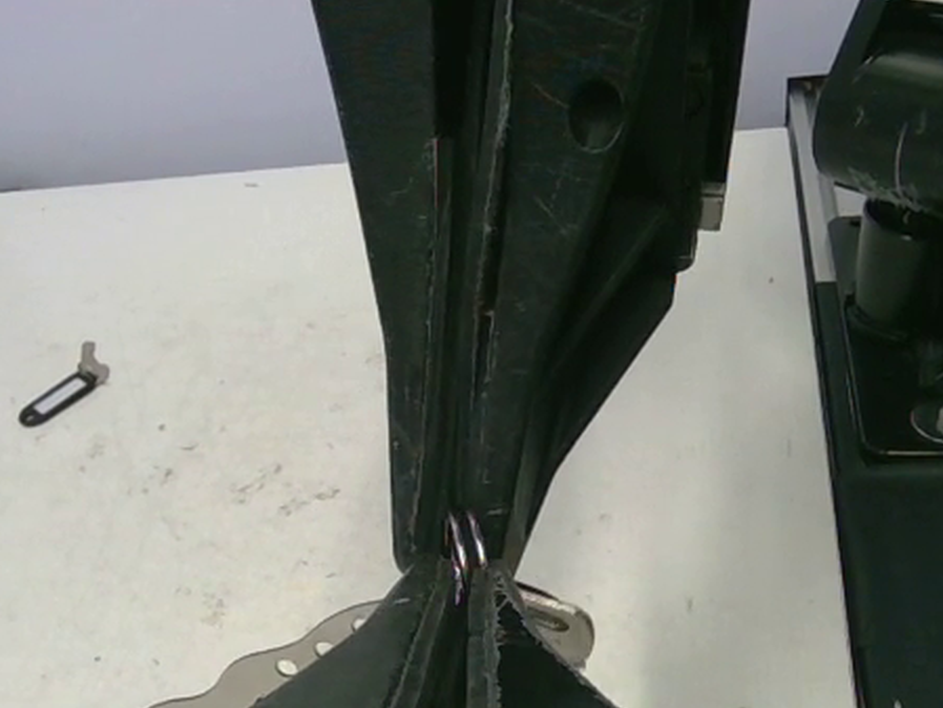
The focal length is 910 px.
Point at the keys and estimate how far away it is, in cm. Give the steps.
Location: (61, 393)
Edge pixels: (35, 425), (96, 360)
Span in the image = √((96 − 35)² + (425 − 360)²) = 89 px
Actual span ≈ 5.2 cm
Distance = focal length × actual span ÷ span in the image = 910 × 5.2 ÷ 89 = 53.2 cm
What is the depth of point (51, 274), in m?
0.648
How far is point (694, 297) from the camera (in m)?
0.497
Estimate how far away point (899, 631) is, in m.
0.324
